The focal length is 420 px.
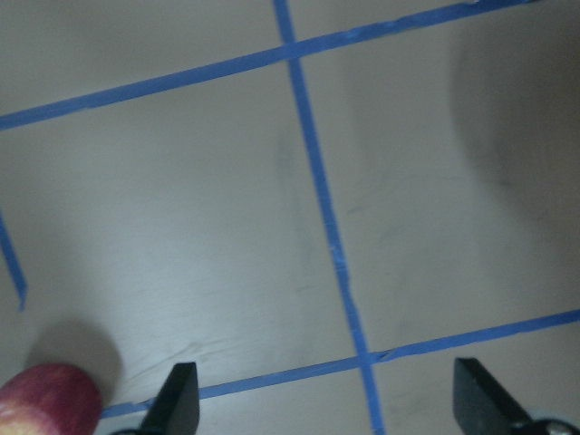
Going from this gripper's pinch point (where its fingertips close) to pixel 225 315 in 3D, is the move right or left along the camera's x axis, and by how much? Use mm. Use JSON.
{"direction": "left", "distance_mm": 63}

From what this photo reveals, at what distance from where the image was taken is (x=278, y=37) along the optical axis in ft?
0.930

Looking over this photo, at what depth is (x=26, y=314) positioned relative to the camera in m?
0.327

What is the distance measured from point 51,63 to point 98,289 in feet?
0.541

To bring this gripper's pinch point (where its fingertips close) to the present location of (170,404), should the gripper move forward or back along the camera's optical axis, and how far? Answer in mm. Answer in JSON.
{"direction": "back", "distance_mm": 43}

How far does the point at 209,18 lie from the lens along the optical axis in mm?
282

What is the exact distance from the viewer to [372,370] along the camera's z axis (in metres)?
0.330

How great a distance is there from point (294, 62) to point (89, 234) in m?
0.194

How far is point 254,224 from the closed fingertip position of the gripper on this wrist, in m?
0.162

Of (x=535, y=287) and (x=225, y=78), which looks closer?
(x=225, y=78)

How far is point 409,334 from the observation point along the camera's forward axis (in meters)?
0.324

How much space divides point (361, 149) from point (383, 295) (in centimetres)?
11.1

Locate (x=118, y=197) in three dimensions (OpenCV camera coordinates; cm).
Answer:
(-12.6, -1.5, 30.7)

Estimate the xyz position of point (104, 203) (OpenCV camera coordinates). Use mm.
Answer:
(-137, -10, 308)

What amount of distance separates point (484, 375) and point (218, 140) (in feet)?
0.742

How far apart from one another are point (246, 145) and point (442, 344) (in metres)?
0.212

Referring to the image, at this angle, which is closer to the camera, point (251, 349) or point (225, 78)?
point (225, 78)

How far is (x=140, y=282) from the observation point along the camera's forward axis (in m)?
0.319

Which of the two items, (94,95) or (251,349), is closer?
(94,95)

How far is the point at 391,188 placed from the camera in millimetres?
302

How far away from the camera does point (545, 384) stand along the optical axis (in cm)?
33.0

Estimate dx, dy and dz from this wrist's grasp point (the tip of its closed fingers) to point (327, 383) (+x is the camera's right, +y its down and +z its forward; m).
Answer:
(0.016, 0.074, 0.173)

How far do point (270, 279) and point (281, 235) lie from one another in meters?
0.035

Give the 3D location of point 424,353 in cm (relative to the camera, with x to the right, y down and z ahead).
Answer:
(10.3, 10.6, 32.7)

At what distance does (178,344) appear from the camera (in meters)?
0.329
